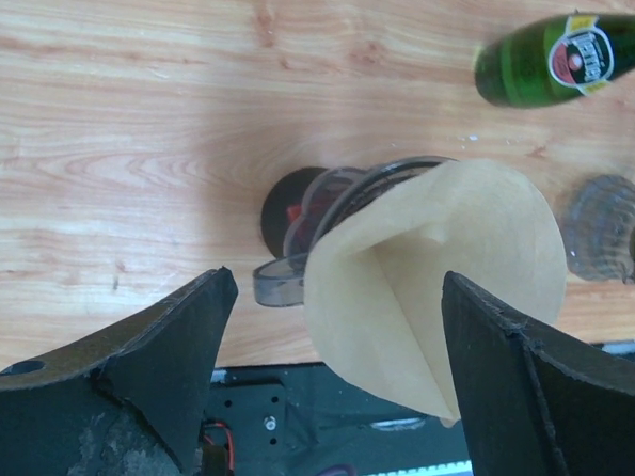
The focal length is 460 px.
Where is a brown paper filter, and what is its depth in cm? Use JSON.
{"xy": [462, 220], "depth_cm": 20.6}
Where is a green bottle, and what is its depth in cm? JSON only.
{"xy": [569, 53], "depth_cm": 31.7}
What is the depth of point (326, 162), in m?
0.396
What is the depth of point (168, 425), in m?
0.097
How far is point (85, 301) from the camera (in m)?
0.359
